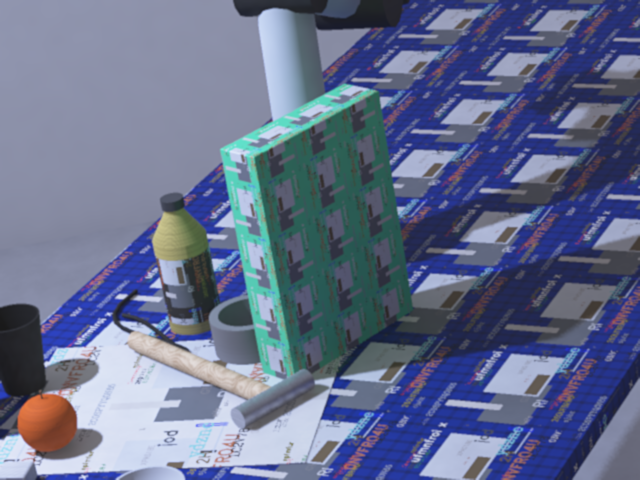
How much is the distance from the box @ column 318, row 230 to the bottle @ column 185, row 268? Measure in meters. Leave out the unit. 0.23
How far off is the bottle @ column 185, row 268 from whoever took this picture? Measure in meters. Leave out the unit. 2.93
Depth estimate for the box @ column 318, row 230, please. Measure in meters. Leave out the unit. 2.78
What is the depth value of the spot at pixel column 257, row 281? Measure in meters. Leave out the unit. 2.77
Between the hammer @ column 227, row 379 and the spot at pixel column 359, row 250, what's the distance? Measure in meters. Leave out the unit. 0.23
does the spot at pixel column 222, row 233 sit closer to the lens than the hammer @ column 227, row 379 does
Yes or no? No
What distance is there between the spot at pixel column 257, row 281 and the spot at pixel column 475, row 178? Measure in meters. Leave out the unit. 0.60
